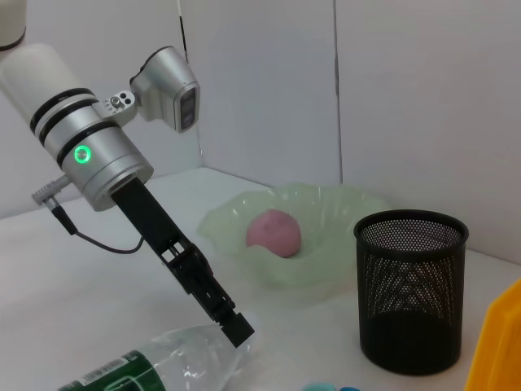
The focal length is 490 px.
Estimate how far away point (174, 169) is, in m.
0.979
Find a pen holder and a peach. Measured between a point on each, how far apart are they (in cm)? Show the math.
Pen holder: at (411, 285), depth ≈ 34.9 cm
Peach: at (274, 232), depth ≈ 56.9 cm
Difference in the image plane ≈ 9.5 cm
Depth difference = 56.9 - 34.9 = 22.0 cm
Distance = sqrt(difference in the image plane^2 + depth difference^2) = sqrt(9.5^2 + 22.0^2) = 24.0 cm
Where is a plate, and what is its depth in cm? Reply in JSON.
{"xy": [326, 261], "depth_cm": 50.3}
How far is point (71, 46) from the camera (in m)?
0.814
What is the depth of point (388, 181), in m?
0.623
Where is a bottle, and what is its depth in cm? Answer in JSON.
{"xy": [155, 367], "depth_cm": 34.3}
